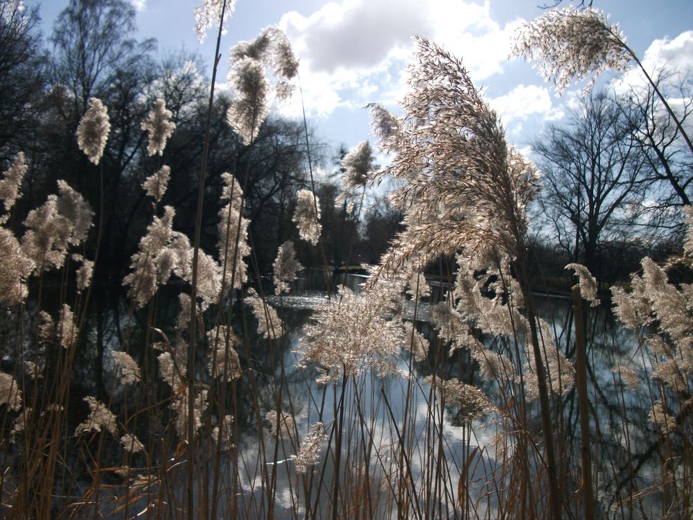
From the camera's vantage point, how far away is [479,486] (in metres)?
3.59

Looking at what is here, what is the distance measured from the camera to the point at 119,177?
18891 mm

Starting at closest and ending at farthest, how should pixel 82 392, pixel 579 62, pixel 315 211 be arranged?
pixel 579 62 < pixel 315 211 < pixel 82 392

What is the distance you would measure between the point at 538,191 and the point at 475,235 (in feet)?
0.65

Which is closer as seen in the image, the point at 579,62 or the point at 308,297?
the point at 579,62

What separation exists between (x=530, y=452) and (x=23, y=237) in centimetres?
303

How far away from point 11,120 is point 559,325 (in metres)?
14.0

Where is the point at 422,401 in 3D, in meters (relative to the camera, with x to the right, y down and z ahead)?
(0.74, 1.37, 5.09)

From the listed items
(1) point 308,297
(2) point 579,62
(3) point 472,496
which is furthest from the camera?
(1) point 308,297

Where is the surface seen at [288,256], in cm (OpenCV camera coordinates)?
(-34, -2, 303)

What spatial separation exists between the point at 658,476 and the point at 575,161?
2153 cm

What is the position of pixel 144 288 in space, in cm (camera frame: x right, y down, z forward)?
(-110, 15, 285)

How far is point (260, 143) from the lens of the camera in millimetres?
20016

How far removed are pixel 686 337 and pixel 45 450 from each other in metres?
3.74

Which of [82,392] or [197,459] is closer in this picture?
[197,459]

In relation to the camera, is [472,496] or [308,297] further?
[308,297]

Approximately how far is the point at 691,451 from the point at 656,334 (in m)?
0.77

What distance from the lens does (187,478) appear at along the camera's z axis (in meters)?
1.36

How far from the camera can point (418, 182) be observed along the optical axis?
4.17 ft

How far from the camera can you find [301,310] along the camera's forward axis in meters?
12.7

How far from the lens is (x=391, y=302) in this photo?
1.42m

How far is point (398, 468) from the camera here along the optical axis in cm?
230

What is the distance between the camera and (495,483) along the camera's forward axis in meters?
2.23
